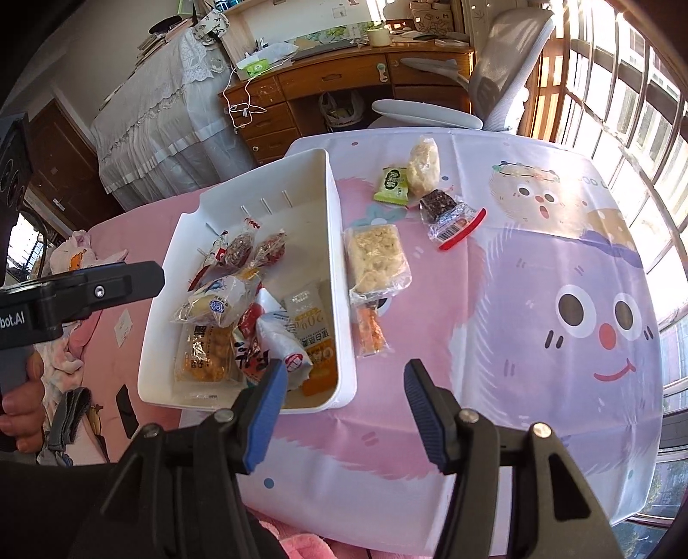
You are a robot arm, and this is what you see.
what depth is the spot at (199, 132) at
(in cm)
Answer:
103.6 centimetres
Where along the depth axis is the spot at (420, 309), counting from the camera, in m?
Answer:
0.274 metres
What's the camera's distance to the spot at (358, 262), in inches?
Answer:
11.3 inches
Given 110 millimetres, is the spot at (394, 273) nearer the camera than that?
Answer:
No
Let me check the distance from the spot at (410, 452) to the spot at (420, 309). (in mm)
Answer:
149 millimetres
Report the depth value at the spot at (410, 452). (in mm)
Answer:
212 millimetres
